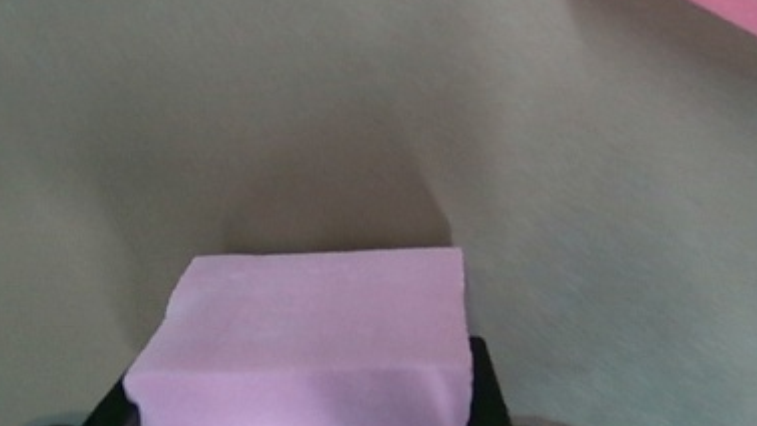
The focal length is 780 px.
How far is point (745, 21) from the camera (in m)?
0.157
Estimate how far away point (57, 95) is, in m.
0.183
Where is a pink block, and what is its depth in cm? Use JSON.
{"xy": [302, 382], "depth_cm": 12.3}
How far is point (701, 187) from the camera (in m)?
0.177
